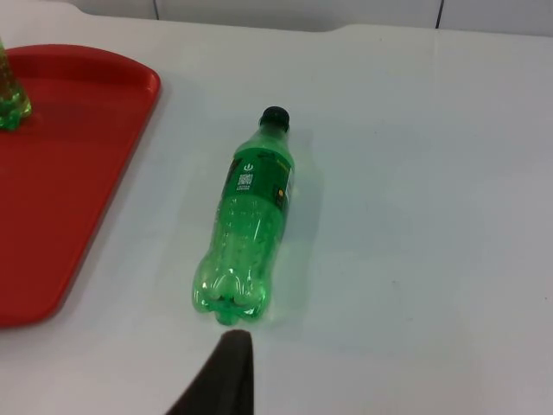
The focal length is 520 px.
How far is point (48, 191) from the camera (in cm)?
53.7
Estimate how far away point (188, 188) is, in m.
0.540
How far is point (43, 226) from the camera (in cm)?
50.7
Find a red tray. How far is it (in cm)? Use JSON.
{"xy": [66, 157], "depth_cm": 56.9}
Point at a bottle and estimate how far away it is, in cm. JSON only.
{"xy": [231, 287], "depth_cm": 40.9}
